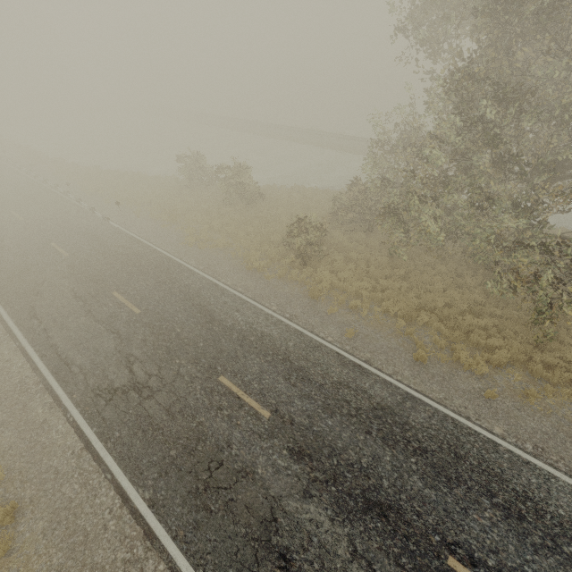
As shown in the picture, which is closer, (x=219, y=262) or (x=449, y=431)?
(x=449, y=431)

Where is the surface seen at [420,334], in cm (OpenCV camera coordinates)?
(553, 200, 1176)

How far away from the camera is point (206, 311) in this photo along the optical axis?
12.5 m

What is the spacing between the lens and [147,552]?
21.4 feet

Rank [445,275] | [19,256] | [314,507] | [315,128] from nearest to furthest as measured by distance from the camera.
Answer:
[314,507] < [445,275] < [19,256] < [315,128]

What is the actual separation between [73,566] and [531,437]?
40.7 ft

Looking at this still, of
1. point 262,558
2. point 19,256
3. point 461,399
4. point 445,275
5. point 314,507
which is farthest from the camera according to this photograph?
point 19,256

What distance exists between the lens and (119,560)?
21.2ft

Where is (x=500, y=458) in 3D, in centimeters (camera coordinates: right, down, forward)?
(596, 477, 793)

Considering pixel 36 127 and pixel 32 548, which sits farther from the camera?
pixel 36 127

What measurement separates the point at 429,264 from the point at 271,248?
8818 millimetres

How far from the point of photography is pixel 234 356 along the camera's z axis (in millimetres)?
10547

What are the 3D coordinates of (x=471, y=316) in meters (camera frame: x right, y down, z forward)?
(7.68, 1.28, 11.84)

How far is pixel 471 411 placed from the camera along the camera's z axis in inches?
361

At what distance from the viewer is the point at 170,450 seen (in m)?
8.05

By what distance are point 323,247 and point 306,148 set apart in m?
27.8

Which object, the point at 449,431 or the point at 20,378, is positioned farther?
the point at 20,378

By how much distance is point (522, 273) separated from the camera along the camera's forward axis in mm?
9641

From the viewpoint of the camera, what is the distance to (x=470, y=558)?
20.6 ft

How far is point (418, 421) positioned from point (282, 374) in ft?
14.6

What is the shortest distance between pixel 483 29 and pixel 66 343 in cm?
1819
